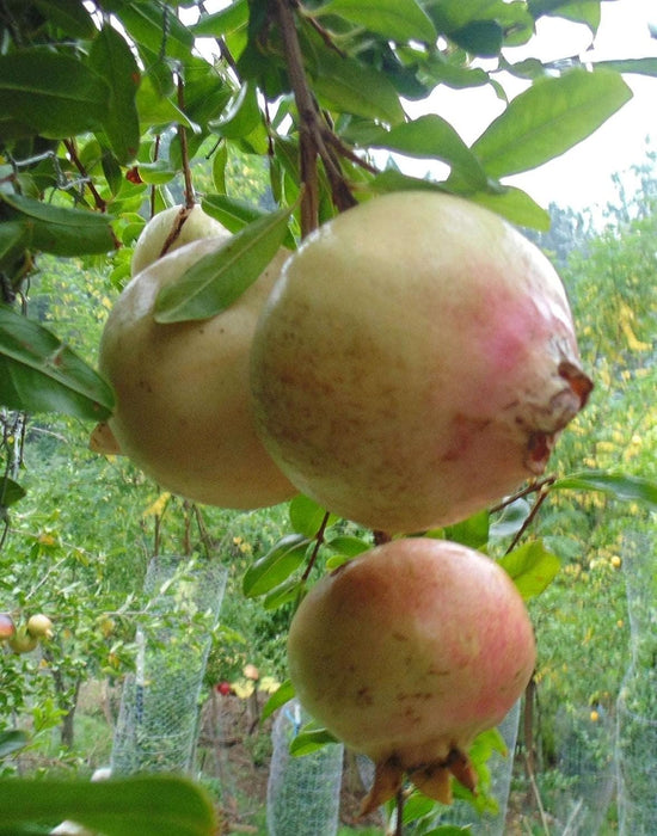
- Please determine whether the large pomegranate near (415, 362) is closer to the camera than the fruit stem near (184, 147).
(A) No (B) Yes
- B
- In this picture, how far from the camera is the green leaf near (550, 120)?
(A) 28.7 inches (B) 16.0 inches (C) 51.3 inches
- B
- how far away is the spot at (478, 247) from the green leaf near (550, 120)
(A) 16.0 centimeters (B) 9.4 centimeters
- B
